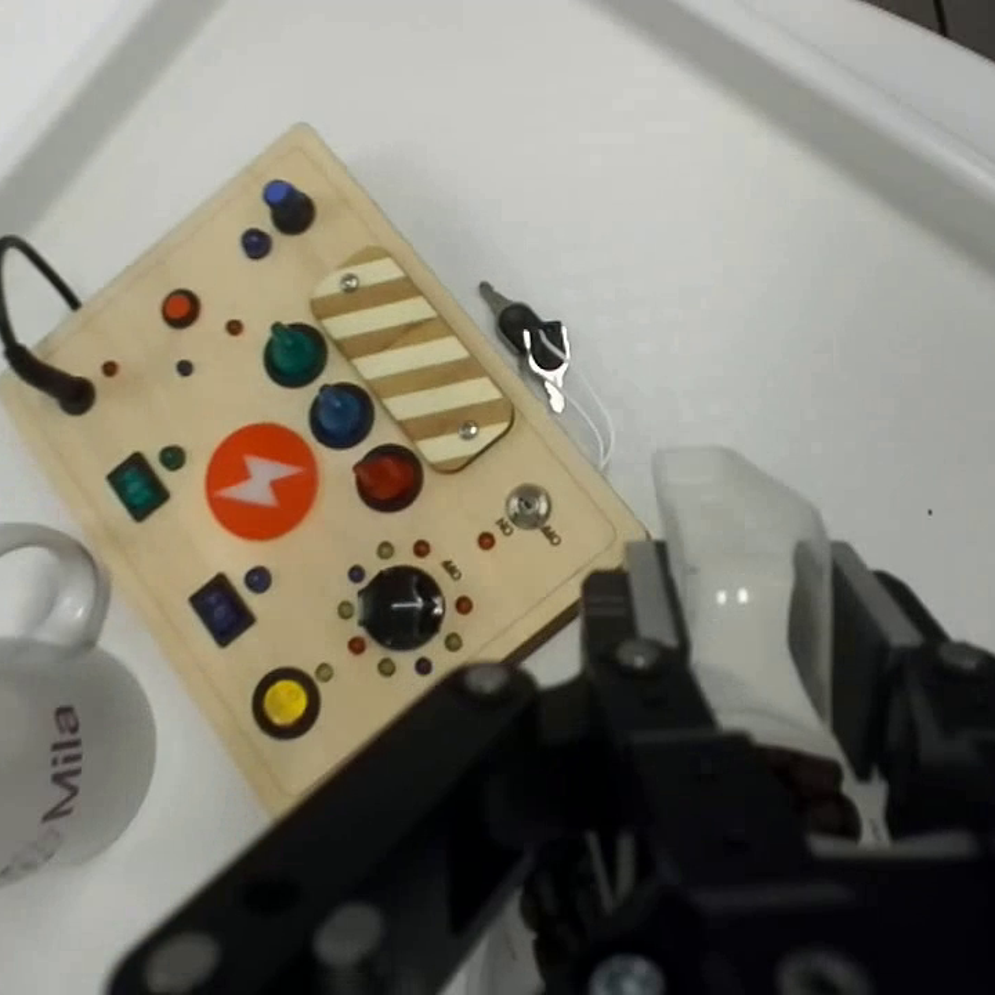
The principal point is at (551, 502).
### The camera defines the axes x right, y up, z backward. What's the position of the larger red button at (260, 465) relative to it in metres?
-0.095, 0.011, -0.339

